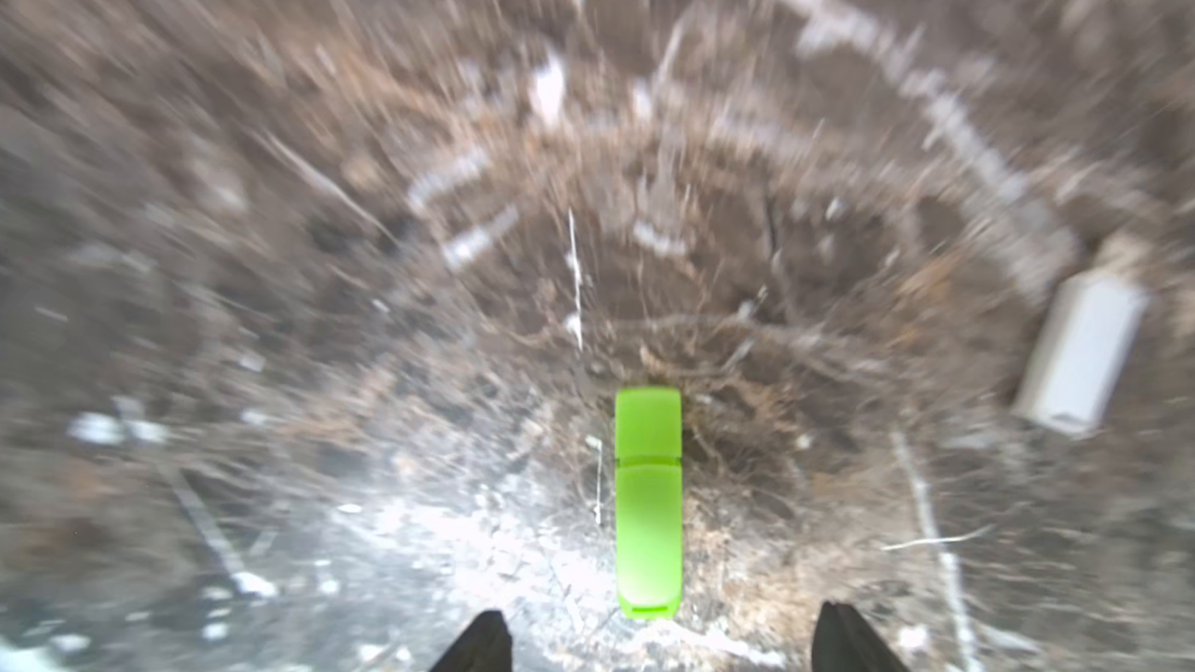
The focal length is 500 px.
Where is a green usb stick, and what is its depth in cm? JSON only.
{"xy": [645, 407], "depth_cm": 13.4}
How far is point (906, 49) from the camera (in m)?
0.14
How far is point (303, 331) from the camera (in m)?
0.13
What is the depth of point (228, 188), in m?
0.13
